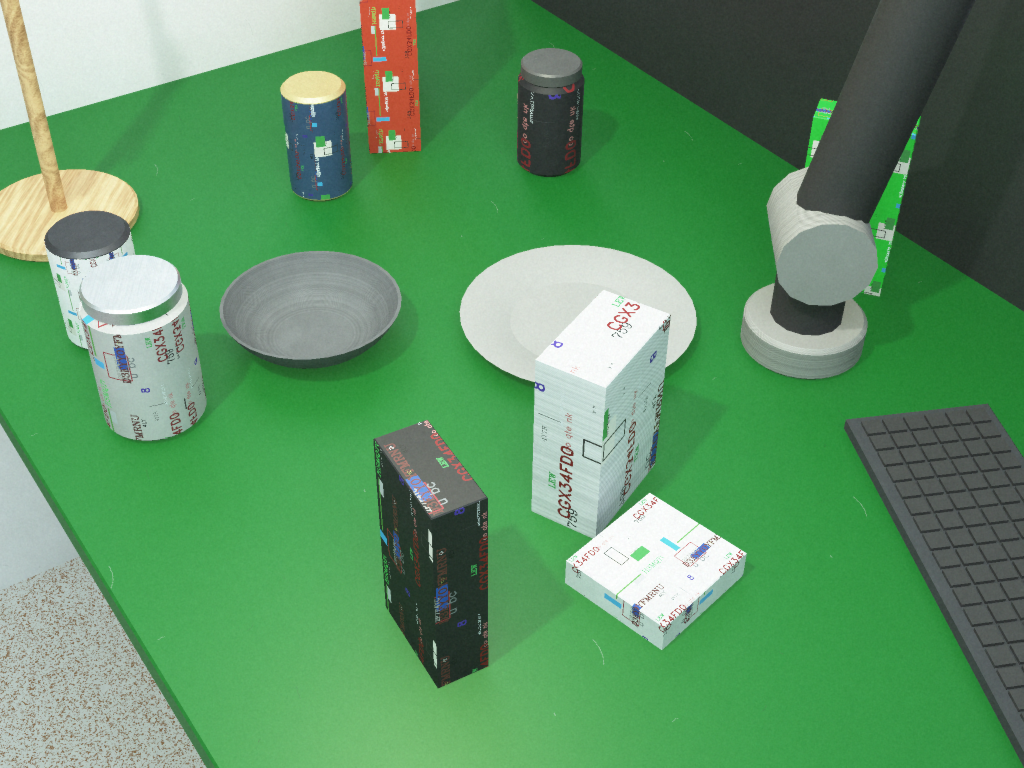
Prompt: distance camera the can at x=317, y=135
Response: 4.6 ft.

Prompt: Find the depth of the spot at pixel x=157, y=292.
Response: 3.6 ft.

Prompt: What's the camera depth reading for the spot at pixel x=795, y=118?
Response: 4.9 ft.

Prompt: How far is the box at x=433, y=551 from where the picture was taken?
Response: 2.9 ft.

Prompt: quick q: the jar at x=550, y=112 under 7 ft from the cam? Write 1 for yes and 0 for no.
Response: 1

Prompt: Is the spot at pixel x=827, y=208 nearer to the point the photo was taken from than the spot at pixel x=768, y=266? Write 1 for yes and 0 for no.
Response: 1

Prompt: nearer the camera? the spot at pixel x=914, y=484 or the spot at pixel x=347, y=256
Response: The spot at pixel x=914, y=484.

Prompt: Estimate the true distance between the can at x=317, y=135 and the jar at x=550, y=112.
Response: 0.8 ft.

